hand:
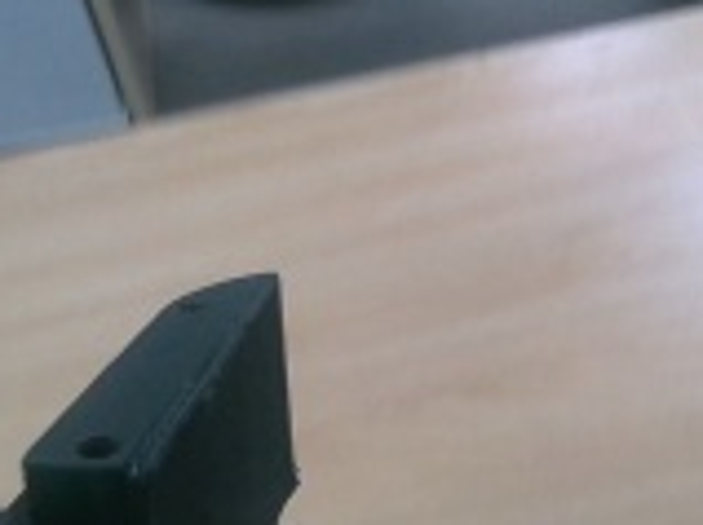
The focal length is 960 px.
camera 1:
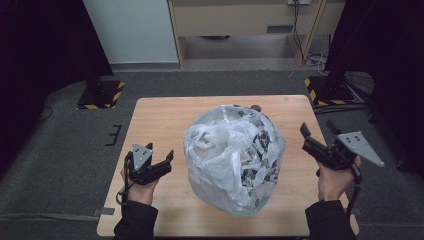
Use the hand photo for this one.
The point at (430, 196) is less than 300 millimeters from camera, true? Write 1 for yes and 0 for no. 0
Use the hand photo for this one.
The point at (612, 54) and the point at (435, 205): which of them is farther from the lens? the point at (612, 54)
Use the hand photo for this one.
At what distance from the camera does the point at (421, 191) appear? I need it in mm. 421 millimeters
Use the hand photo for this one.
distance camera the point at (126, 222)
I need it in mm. 435 millimeters
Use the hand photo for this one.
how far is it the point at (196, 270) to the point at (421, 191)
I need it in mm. 101 millimeters
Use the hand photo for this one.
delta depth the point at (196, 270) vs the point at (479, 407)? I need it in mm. 81 millimeters
